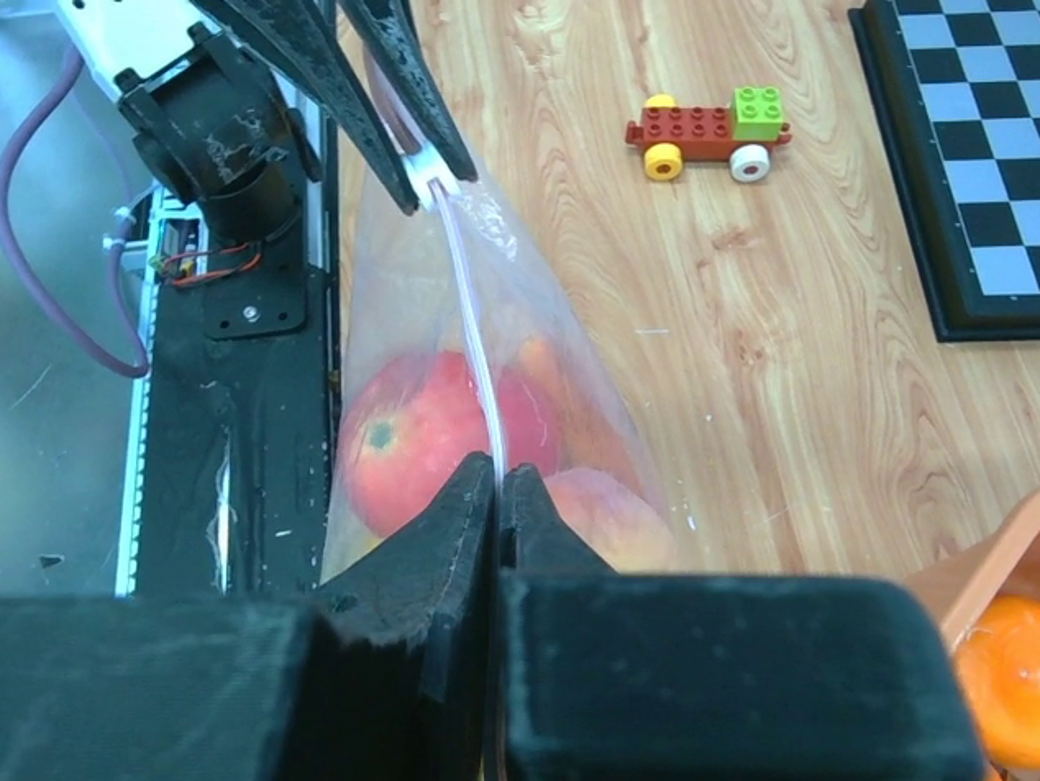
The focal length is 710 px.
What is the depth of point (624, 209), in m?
0.52
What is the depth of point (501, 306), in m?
0.18
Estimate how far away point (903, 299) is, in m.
0.48
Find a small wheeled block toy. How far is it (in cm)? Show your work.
Position in the image: (732, 132)
Edges: (625, 135), (789, 135)
Size in pixels = 789 − 625 = 164 px
Actual size ≈ 12.0 cm
Depth = focal length × actual size / size in pixels = 710 × 12.0 / 164 = 52.0 cm
